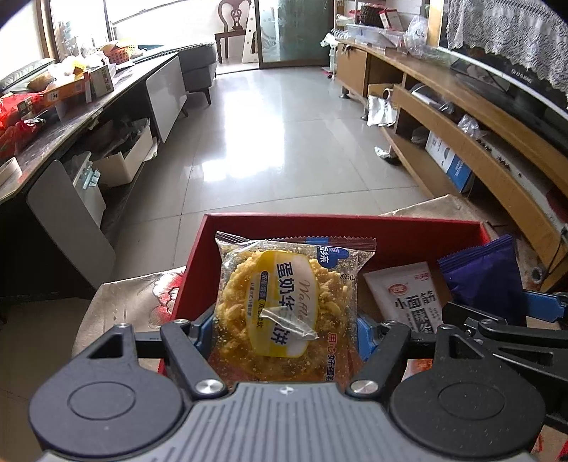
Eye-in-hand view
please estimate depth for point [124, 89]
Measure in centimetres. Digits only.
51.0

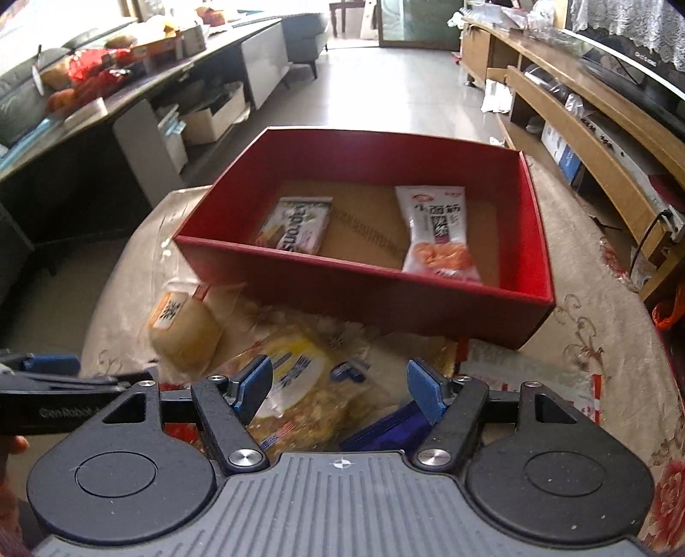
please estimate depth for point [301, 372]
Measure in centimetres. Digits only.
18.4

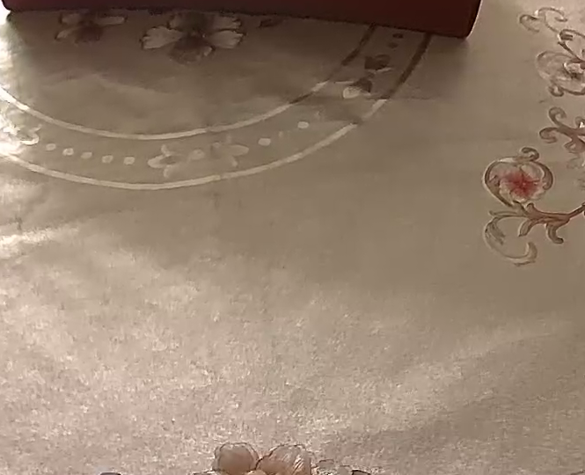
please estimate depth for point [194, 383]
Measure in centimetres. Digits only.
21.6

